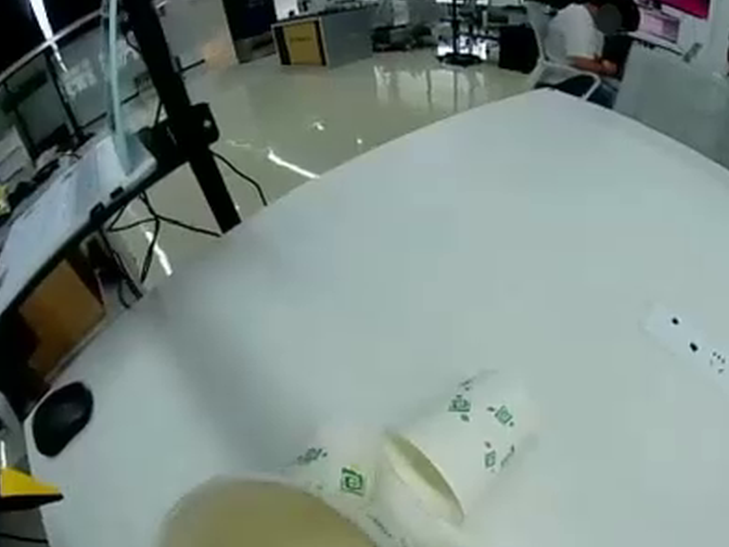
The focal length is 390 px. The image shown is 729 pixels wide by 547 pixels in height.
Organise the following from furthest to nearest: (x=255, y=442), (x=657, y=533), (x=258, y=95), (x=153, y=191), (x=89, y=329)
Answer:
(x=258, y=95) → (x=153, y=191) → (x=89, y=329) → (x=255, y=442) → (x=657, y=533)

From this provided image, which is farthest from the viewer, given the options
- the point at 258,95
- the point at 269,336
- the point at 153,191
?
the point at 258,95

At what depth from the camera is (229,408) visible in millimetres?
300

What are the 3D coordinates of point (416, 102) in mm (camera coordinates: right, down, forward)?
(344, -1306, 2717)

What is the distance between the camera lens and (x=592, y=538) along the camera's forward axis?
178 mm

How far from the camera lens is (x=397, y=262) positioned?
39.4cm

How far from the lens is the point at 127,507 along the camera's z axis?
9.60 inches

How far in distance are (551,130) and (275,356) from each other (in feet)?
1.978

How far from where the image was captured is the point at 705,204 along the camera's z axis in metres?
0.440

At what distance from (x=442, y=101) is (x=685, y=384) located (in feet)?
9.363

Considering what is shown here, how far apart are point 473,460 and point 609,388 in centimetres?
15.7

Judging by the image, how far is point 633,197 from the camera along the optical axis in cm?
45.1

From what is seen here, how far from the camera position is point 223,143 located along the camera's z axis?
278.3 cm

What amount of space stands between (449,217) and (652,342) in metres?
0.256

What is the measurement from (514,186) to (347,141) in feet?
6.560

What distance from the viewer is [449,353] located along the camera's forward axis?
30.6cm

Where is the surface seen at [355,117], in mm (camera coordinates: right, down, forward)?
(-89, -1127, 2635)

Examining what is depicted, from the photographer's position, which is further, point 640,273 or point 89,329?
point 89,329

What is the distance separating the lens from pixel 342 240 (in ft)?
1.428

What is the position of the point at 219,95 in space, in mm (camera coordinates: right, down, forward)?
(-1746, -2231, 4138)

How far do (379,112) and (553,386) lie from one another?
2698 mm

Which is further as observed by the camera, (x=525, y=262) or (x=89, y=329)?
(x=89, y=329)

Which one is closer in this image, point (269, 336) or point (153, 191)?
point (269, 336)
